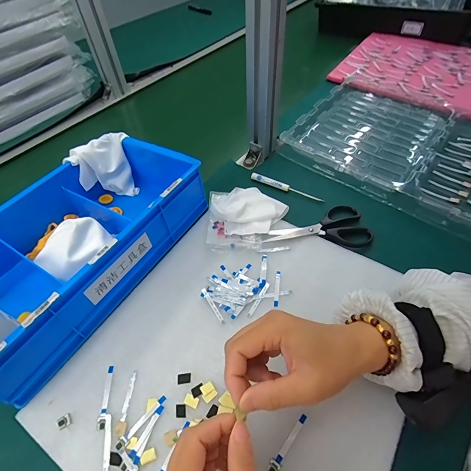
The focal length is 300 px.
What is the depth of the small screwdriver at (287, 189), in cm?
50.3
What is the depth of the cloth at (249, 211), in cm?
45.6
